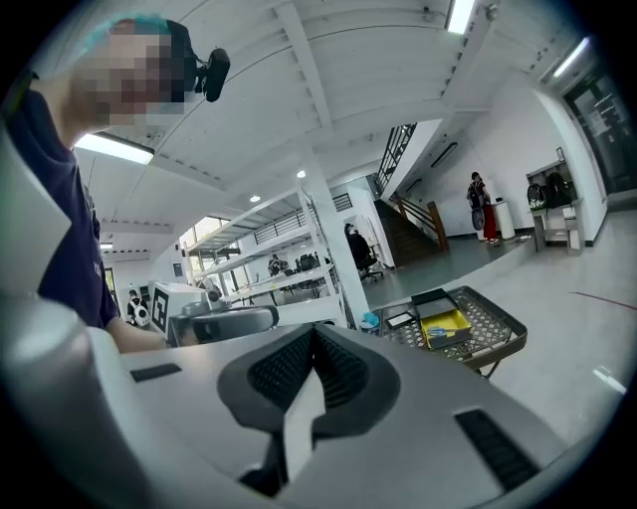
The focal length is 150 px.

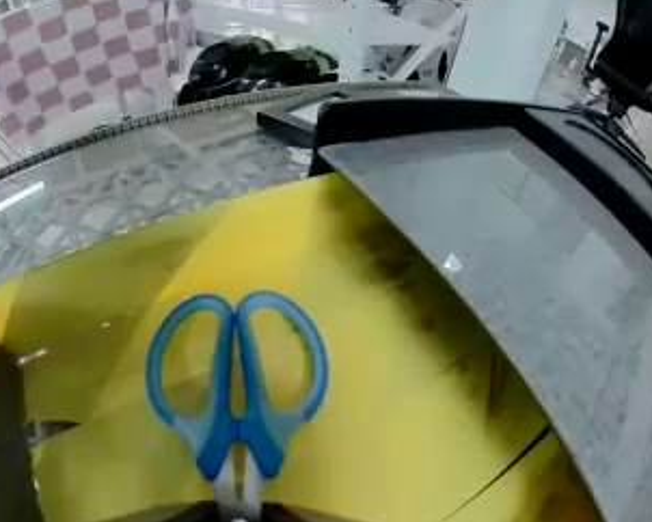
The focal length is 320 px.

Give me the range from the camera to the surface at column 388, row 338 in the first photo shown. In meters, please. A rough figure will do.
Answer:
Roughly 0.7m from the viewpoint.
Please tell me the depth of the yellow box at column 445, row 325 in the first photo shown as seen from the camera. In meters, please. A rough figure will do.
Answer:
It's roughly 0.5m from the lens.
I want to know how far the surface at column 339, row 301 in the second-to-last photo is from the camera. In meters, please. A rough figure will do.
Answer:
Around 1.7m.
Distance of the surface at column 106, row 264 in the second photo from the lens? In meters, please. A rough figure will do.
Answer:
That's 0.1m.
